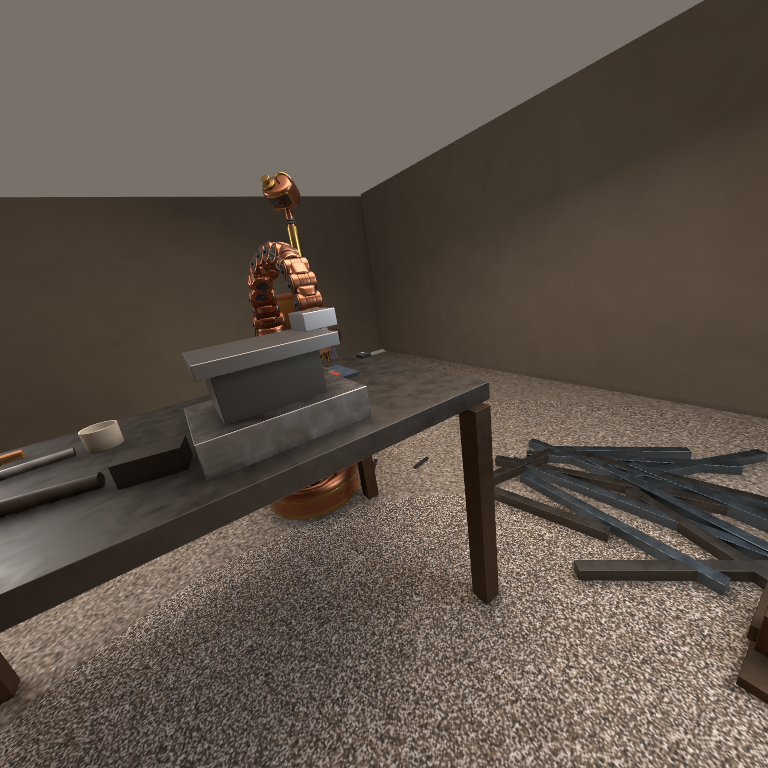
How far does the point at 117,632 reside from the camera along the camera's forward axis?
4.384 feet

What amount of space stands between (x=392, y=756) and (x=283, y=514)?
1132 millimetres

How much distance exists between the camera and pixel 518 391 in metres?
3.101

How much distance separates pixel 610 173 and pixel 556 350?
1.417 meters

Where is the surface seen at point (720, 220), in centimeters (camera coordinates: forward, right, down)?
(202.0, 207.1, -100.6)

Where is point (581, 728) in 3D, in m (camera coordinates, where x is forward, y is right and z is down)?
(0.876, 0.527, 0.920)

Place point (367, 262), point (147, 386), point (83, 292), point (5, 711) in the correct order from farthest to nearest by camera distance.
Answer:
1. point (367, 262)
2. point (147, 386)
3. point (83, 292)
4. point (5, 711)

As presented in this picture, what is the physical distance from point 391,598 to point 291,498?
28.74 inches

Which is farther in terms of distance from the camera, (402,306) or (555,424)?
(402,306)

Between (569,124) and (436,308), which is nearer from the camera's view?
(569,124)

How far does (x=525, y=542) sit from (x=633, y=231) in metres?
2.352

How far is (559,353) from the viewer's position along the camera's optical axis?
10.185 feet

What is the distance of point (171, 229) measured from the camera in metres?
3.801

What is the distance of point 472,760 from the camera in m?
0.849

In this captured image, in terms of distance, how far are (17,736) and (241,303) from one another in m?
4.039

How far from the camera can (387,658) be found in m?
1.103

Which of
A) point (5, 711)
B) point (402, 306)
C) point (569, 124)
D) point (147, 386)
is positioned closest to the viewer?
point (5, 711)

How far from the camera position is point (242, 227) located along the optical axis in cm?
420.3

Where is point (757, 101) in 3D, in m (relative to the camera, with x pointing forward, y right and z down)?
(1.783, 2.029, -1.535)

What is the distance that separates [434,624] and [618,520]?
929mm

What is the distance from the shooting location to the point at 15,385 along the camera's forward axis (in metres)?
3.326

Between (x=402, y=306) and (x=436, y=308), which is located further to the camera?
(x=402, y=306)

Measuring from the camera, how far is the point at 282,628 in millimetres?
1253
